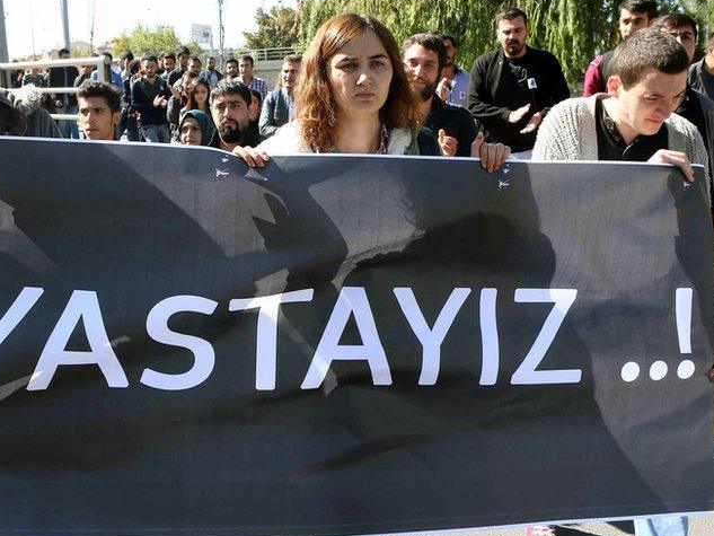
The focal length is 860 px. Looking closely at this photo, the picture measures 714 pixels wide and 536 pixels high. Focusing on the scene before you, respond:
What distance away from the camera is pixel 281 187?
2.23m

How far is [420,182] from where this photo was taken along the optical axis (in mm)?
2325

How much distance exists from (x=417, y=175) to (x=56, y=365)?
1051 mm

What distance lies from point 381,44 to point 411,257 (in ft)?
2.00

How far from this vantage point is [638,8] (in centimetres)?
541

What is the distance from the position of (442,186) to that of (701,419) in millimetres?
1004

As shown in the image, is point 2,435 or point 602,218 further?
point 602,218

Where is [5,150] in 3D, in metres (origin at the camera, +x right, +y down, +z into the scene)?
(-0.88, -0.29, 2.11)

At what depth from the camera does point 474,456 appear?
2.31 m

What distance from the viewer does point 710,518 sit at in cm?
352

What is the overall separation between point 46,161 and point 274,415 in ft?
2.82

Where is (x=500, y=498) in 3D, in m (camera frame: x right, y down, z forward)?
(0.38, 0.61, 2.32)

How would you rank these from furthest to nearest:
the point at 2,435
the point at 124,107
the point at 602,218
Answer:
the point at 124,107 > the point at 602,218 > the point at 2,435

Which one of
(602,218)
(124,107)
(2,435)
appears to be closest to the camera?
(2,435)

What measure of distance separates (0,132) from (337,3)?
14274mm

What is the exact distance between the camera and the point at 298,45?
17.2 metres

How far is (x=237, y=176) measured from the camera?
221 cm

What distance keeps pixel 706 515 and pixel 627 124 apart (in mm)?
1149

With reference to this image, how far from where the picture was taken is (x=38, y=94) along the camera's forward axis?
261 centimetres

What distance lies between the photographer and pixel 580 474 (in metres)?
2.38

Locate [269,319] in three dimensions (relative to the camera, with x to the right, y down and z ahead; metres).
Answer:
(-0.22, 0.13, 2.19)

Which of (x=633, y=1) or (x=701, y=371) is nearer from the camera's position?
(x=701, y=371)

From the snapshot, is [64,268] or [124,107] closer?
[64,268]
